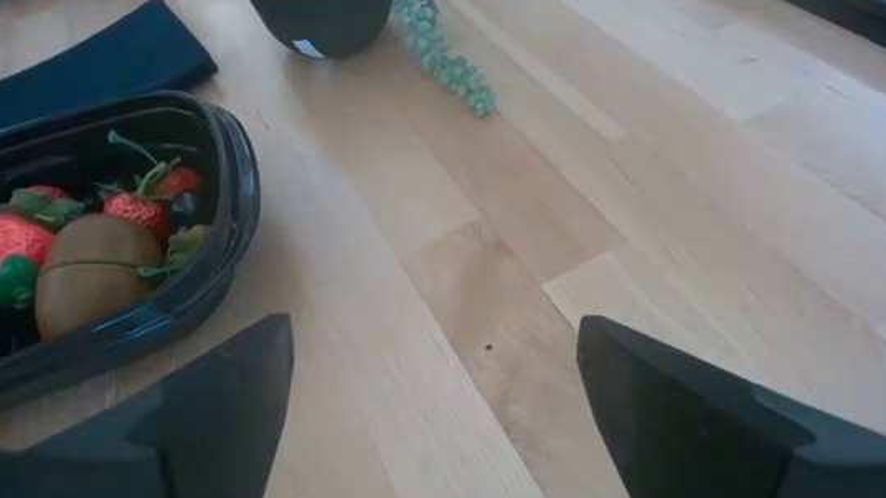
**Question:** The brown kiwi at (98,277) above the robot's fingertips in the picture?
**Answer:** Yes.

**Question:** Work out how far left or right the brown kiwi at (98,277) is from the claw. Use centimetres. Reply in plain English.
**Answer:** The lateral move that lines the hand up with the brown kiwi at (98,277) is 13.6 centimetres to the left.

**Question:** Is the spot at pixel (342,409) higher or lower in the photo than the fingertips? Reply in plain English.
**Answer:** The spot at pixel (342,409) is lower in the photo.

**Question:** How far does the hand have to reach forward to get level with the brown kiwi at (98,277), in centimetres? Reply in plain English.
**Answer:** In the pointing direction, the distance still to close between the jaws and the brown kiwi at (98,277) is 11.5 centimetres.

